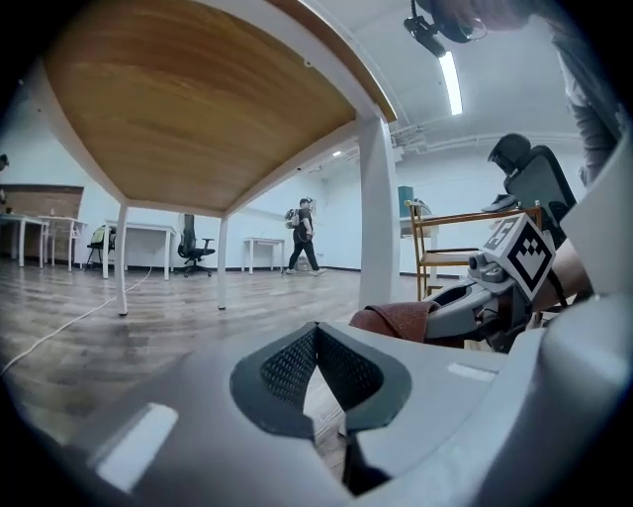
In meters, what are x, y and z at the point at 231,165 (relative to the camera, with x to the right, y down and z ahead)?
(-0.293, -0.299, 0.443)

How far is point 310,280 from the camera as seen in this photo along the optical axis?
94.40 inches

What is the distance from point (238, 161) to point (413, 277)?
3369mm

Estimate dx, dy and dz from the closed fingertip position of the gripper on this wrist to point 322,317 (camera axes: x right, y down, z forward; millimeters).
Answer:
(43, 393, 841)

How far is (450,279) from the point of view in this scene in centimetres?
231.3

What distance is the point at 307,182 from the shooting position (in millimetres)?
4299

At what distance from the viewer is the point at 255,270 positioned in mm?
3337

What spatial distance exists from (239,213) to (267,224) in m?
0.719

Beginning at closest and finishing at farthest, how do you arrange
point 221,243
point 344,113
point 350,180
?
point 344,113
point 221,243
point 350,180

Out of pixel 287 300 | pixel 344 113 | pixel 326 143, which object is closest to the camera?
pixel 344 113

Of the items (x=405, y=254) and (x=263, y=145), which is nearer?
(x=263, y=145)

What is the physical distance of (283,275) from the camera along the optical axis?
283.8 cm

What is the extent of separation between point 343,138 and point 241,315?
1061mm

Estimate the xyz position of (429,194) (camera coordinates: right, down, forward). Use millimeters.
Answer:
(2562, -1265, 2744)

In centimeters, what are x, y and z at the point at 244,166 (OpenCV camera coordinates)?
(-24.9, -29.7, 45.7)

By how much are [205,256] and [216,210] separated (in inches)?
87.30

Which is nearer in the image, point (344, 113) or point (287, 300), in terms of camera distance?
point (344, 113)

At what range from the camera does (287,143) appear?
1.155 ft

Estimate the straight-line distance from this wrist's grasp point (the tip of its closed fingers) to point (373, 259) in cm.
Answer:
14.5

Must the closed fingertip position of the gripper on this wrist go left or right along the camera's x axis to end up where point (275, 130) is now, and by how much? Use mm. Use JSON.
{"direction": "left", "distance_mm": 106}

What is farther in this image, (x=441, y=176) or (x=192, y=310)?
(x=441, y=176)

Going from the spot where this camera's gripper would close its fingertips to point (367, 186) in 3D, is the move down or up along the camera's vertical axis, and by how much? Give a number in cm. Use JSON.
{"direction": "up", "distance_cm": 15.9}

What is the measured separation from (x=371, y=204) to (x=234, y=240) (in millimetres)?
3300

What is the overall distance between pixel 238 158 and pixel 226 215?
25.03 inches

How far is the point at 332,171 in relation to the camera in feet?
14.565

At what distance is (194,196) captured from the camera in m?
0.659

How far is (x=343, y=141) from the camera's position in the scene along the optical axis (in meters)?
0.280
